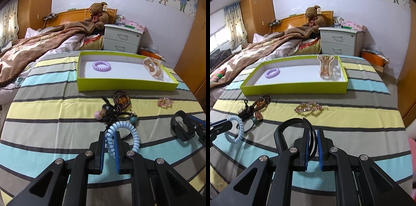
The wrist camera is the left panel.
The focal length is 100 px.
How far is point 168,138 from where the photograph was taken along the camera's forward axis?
146 mm

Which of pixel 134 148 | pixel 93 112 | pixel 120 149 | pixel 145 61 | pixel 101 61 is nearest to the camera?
pixel 120 149

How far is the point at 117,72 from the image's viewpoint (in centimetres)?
25.7

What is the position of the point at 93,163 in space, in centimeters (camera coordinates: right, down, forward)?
(-0.9, 5.0, 6.9)

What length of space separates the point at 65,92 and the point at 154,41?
4.697ft

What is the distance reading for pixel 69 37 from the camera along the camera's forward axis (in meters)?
0.626

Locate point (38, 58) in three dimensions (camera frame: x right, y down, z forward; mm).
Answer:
(-380, -265, 431)

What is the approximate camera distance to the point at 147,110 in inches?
7.24

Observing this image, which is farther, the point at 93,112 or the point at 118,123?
the point at 93,112

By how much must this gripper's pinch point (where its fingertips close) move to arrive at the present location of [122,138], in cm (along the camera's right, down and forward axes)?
(2.3, 1.2, 1.3)

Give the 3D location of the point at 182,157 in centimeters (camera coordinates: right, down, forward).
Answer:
(15.2, 10.2, 11.8)

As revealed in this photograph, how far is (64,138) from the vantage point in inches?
5.29

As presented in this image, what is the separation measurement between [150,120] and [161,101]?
7.0cm

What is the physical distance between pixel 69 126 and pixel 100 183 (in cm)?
9.9

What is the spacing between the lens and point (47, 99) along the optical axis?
0.180 m

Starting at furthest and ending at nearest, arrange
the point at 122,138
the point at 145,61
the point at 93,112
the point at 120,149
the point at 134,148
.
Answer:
1. the point at 145,61
2. the point at 93,112
3. the point at 122,138
4. the point at 134,148
5. the point at 120,149

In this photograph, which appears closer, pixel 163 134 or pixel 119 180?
pixel 119 180

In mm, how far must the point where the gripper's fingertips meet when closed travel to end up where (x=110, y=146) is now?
17

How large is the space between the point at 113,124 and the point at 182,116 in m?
0.146

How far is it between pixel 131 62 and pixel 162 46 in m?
1.225

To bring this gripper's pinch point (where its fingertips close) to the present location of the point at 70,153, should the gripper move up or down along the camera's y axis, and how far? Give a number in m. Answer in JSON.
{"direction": "down", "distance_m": 0.028}

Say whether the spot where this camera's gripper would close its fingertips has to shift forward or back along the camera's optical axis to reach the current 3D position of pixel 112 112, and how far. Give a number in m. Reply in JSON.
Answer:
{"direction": "forward", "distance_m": 0.027}

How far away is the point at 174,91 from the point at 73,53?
38.3cm

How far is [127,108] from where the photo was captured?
0.182m

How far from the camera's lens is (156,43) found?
1040 millimetres

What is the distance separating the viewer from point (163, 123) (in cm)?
16.6
